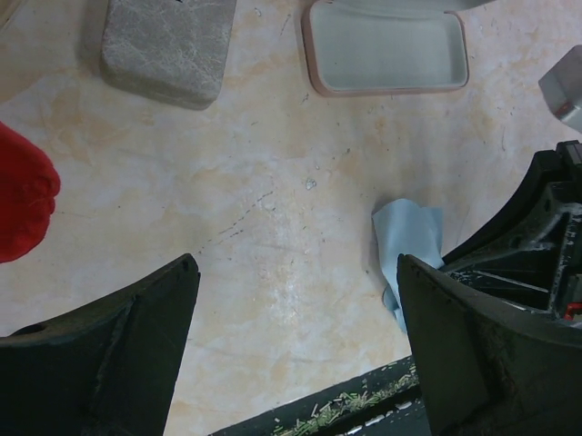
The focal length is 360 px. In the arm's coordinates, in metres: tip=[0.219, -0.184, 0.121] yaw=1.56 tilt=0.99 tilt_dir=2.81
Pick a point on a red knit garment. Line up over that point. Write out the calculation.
Red knit garment: at (29, 177)
Where the gripper would land: (232, 252)
Gap right in the image ≈ -0.088 m
Gap up in the image ≈ 0.027 m
Image right, in the arm's axes = (cos(yaw), sin(yaw)) = (cos(1.56), sin(1.56)) = (0.011, 1.000)
Image up, in the arm's axes = (-sin(yaw), cos(yaw)) = (-1.000, 0.011)
Move = gap right · image right + gap up · image up = -0.088 · (0.011, 1.000) + 0.027 · (-1.000, 0.011) = (-0.028, -0.088) m
Goal = tip + move = (0.219, -0.184) + (-0.028, -0.088) = (0.191, -0.272) m
Distance to move = √((-0.028)² + (-0.088)²) = 0.092 m
Lined up before the move (within 0.02 m)? 0.092 ≥ 0.02, so no
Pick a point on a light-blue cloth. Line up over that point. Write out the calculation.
Light-blue cloth: at (409, 229)
Where the gripper would land: (232, 252)
Gap right in the image ≈ 0.149 m
Gap up in the image ≈ 0.017 m
Image right, in the arm's axes = (cos(yaw), sin(yaw)) = (cos(1.56), sin(1.56)) = (0.011, 1.000)
Image up, in the arm's axes = (-sin(yaw), cos(yaw)) = (-1.000, 0.011)
Move = gap right · image right + gap up · image up = 0.149 · (0.011, 1.000) + 0.017 · (-1.000, 0.011) = (-0.015, 0.149) m
Goal = tip + move = (0.219, -0.184) + (-0.015, 0.149) = (0.204, -0.035) m
Distance to move = √((-0.015)² + 0.149²) = 0.150 m
Lined up before the move (within 0.02 m)? 0.150 ≥ 0.02, so no
